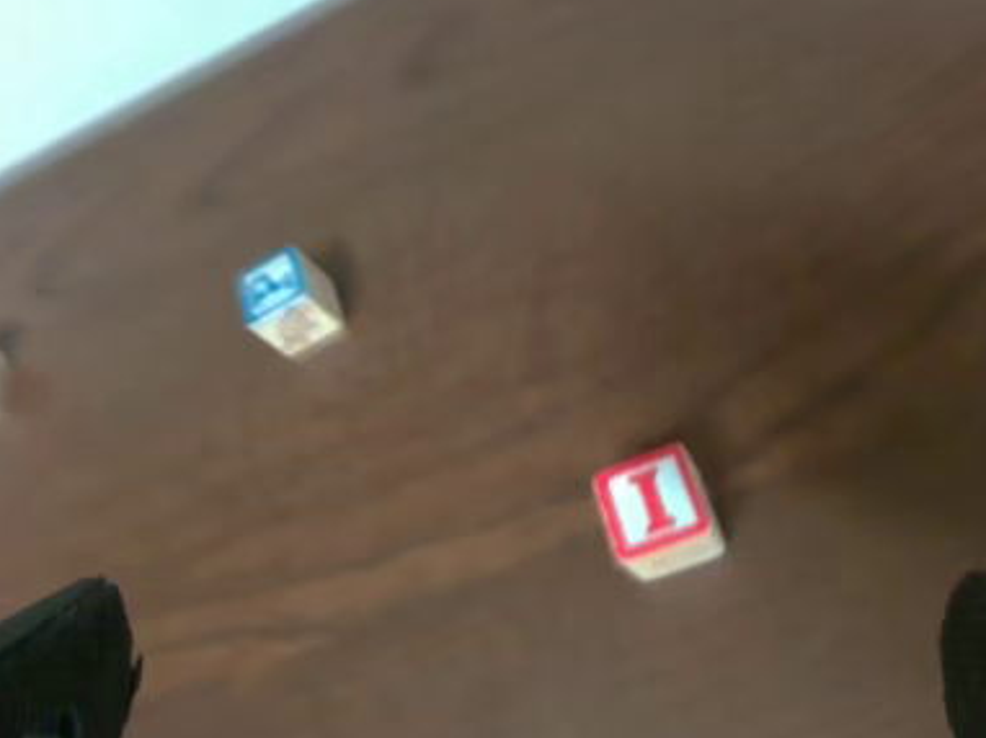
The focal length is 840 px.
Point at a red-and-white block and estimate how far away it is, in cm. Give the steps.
Location: (649, 491)
Opposite edges: (635, 457), (677, 571)
Apparent size = √((677 - 635)² + (571 - 457)²) = 121 px
True size ≈ 3.8 cm
Depth = focal length · true size / apparent size = 840 · 3.8 / 121 = 26.4 cm
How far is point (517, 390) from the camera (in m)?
0.321
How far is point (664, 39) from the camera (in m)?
0.374
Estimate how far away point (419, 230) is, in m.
0.376
